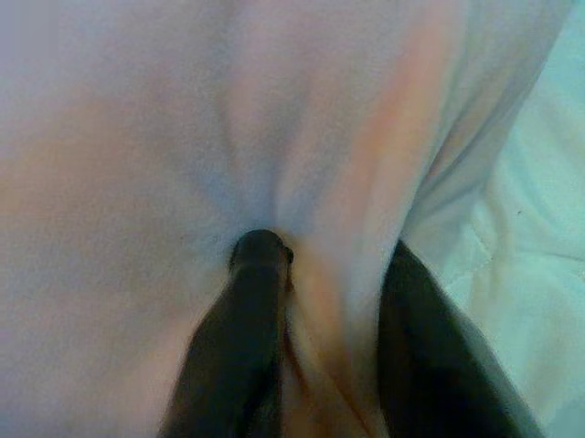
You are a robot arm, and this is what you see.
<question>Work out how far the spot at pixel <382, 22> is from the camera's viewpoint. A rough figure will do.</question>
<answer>7 cm</answer>
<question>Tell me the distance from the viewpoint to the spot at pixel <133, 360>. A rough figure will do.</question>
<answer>8 cm</answer>
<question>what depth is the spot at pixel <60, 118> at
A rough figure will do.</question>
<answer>7 cm</answer>
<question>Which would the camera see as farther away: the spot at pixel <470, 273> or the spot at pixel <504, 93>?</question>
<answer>The spot at pixel <470, 273></answer>
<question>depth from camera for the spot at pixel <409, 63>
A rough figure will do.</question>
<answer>7 cm</answer>
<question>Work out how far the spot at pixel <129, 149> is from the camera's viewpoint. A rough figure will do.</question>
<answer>8 cm</answer>
